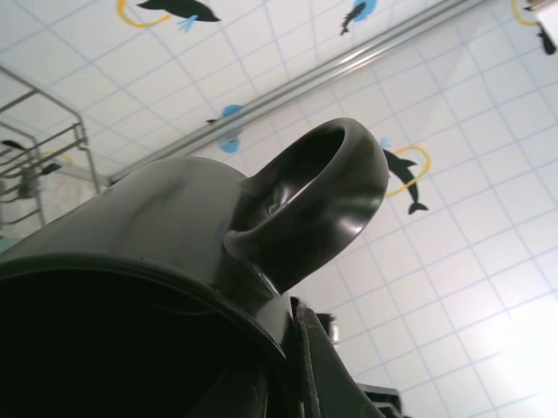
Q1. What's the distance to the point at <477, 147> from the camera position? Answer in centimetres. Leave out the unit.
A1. 66.5

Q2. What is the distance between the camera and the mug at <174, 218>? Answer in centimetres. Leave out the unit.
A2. 8.3

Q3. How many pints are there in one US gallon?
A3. There are 8 US pints in one US gallon.

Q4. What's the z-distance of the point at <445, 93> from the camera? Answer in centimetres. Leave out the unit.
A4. 68.6

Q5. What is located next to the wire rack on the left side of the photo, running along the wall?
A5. A metallic-looking strip runs along the tiled wall next to the wire rack.

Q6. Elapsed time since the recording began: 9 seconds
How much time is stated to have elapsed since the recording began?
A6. The stated elapsed time is 9 seconds.

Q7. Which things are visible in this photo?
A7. A dark grey mug, a wire rack, a white tiled wall with dolphin decorations, a metallic strip and some dark gripper-like parts are visible.

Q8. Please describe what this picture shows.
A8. The picture shows a close, tilted view of a dark grey mug with a handle in front of a white tiled wall decorated with dolphins, with a wire rack at the left.

